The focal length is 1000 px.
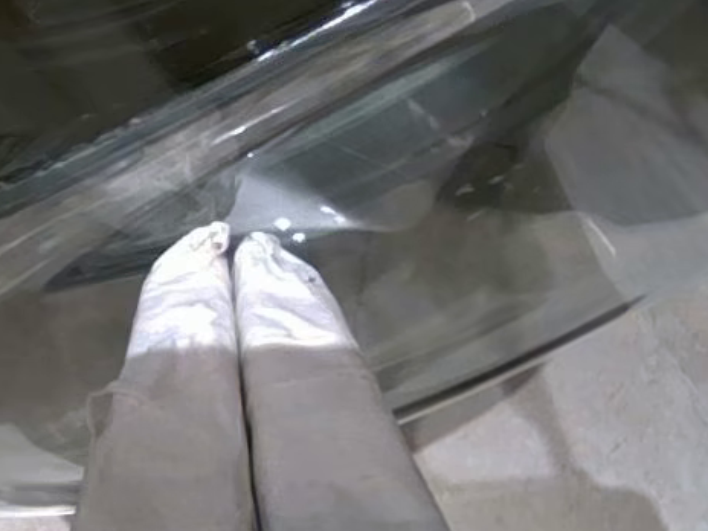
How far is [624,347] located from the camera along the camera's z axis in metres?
0.83

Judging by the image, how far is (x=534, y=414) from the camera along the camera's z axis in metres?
0.79

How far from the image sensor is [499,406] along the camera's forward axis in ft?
2.60

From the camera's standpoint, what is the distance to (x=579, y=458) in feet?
2.58

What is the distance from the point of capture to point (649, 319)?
83.7 centimetres

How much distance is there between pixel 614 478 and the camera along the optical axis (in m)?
0.78

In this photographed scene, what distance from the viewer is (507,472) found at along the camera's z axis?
30.43 inches
